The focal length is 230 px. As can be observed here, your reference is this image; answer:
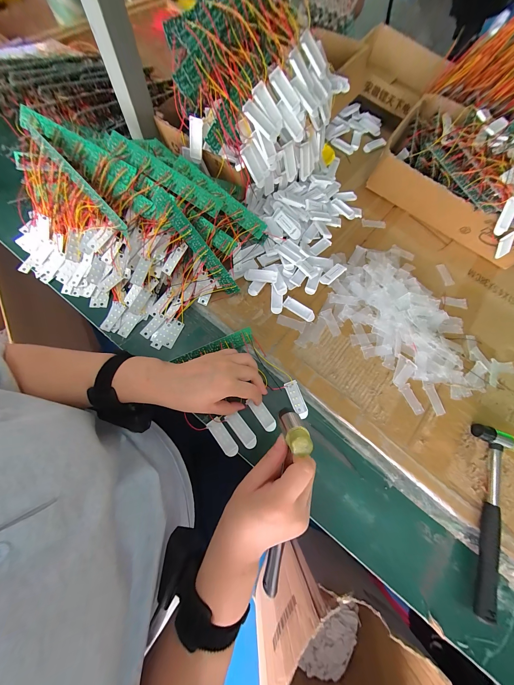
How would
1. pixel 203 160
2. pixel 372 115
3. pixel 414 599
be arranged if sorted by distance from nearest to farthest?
pixel 414 599
pixel 203 160
pixel 372 115

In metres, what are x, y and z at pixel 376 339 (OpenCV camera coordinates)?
(0.205, -0.005, 0.387)

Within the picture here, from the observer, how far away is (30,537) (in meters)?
0.152

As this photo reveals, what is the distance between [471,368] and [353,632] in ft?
3.158

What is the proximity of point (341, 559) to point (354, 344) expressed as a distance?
0.831 meters

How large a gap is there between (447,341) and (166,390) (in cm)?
46.6

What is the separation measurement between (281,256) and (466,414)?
0.404 metres

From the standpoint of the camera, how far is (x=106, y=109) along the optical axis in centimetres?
44.2

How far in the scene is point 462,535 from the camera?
12.46 inches

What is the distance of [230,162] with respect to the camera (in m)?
0.375

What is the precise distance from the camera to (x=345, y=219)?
1.541ft

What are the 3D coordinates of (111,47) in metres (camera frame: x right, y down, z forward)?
(-0.203, -0.412, 0.314)

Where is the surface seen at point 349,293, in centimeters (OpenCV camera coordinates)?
(16.6, -8.9, 40.4)

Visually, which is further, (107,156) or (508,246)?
(508,246)

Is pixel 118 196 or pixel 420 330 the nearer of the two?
pixel 118 196

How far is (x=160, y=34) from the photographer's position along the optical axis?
648 millimetres

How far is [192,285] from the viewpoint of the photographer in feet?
1.254

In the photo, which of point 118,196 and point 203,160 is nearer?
point 118,196

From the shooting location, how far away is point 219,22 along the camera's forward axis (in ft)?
0.952

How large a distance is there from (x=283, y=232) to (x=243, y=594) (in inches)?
19.75

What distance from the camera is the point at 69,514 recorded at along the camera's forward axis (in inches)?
6.79

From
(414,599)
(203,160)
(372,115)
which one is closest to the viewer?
(414,599)

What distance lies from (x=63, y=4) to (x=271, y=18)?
0.661 meters
